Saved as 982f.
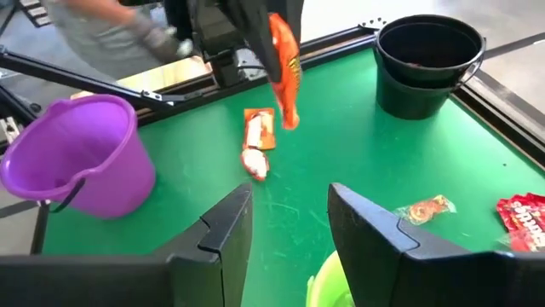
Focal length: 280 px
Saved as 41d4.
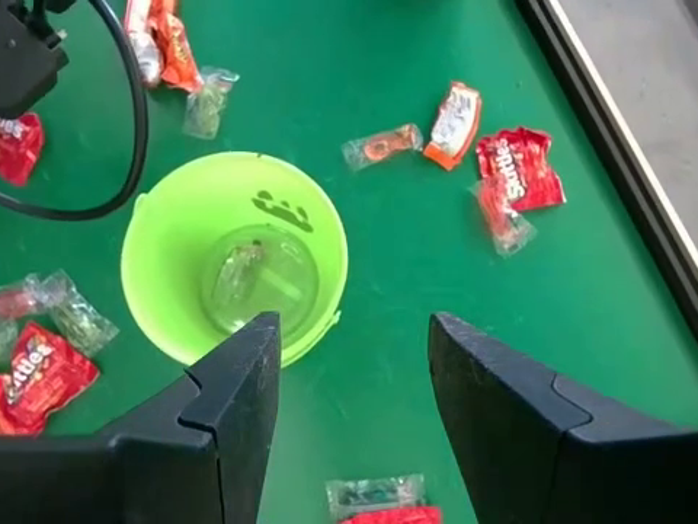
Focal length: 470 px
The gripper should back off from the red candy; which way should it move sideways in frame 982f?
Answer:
left
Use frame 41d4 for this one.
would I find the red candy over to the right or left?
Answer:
right
